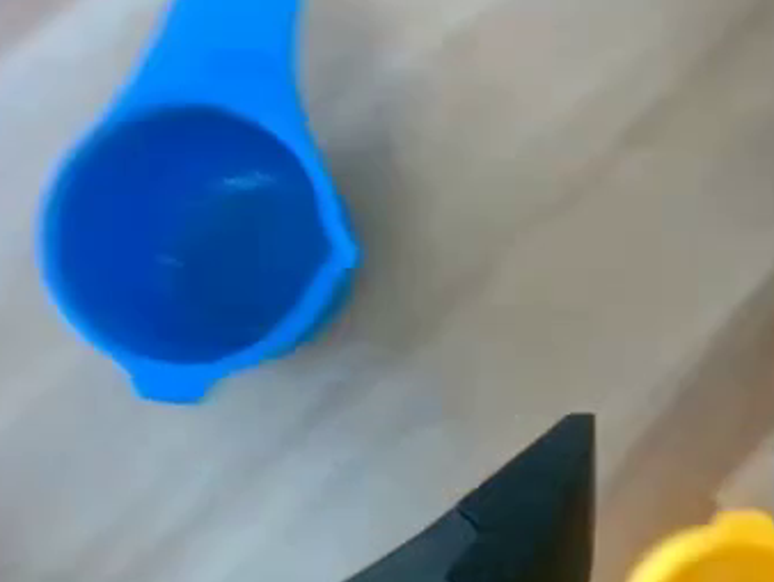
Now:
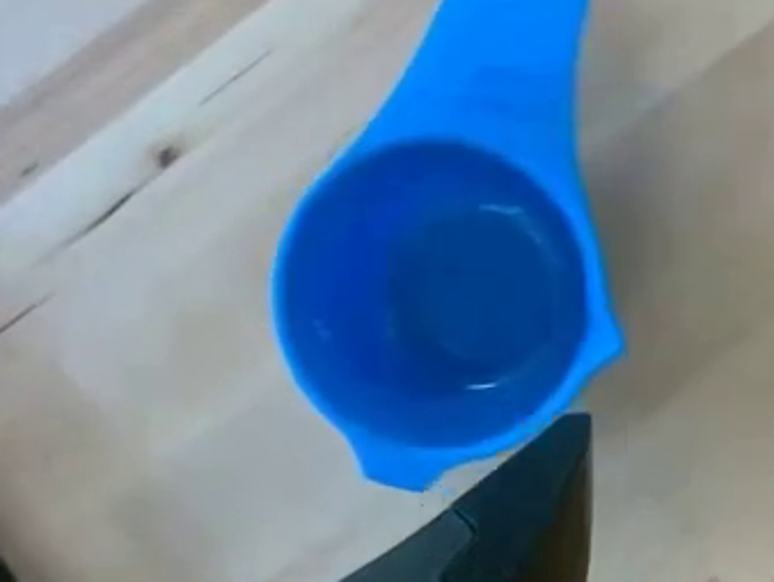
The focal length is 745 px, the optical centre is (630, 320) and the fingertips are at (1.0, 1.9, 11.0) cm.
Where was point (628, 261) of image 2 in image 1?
[375, 226]
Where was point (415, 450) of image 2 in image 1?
[182, 367]
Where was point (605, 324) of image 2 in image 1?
[342, 240]
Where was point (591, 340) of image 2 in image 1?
[332, 259]
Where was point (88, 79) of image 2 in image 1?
out of view
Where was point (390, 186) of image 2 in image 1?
[148, 153]
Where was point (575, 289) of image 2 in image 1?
[314, 220]
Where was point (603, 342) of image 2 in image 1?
[341, 256]
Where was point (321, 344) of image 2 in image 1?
[90, 285]
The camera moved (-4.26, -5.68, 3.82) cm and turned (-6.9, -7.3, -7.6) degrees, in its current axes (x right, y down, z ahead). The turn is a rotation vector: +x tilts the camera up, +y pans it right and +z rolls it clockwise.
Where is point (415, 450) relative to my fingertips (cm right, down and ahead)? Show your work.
Match in image 1: (182, 367)
Lens distortion: small
Without the rotation = (182, 367) rotated by (6.9, 7.3, 7.6) degrees = (305, 227)
Disparity in y = 227 − 450 = -223 px
Pixels from centre = 227 − 320 = -93 px
Depth = (focal length × move down − pixels from centre × move ahead) / disparity = (745 × (-5.68) − (-93) × 3.82) / (-223) = (-4231.6 − (-355.26)) / (-223) = -3876.34 / (-223) = 17.4 cm
Right of the camera = (x − centre x) × depth / focal length = (415 − 630) × 17.4 / 745 = -5.0 cm
Down from the camera = (y − centre y) × depth / focal length = (450 − 320) × 17.4 / 745 = 3.0 cm
Offset = (right, down, depth) − fingertips = (-5.0, 3.0, 17.4) − (1.0, 1.9, 11.0) = (-6.0, 1.1, 6.4) cm
Between the fingers? no
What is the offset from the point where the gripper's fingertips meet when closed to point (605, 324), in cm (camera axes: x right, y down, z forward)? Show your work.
Match in image 1: (342, 240)
Lens distortion: small
Without the rotation = (342, 240) rotated by (6.9, 7.3, 7.6) degrees = (460, 122)
Disparity in y = 122 − 324 = -202 px
Pixels from centre = 122 − 320 = -198 px
Depth = (focal length × move down − pixels from centre × move ahead) / disparity = (745 × (-5.68) − (-198) × 3.82) / (-202) = (-4231.6 − (-756.36)) / (-202) = -3475.24 / (-202) = 17.2 cm
Right of the camera = (x − centre x) × depth / focal length = (605 − 630) × 17.2 / 745 = -0.6 cm
Down from the camera = (y − centre y) × depth / focal length = (324 − 320) × 17.2 / 745 = 0.1 cm
Offset = (right, down, depth) − fingertips = (-0.6, 0.1, 17.2) − (1.0, 1.9, 11.0) = (-1.6, -1.8, 6.2) cm
Between the fingers? no
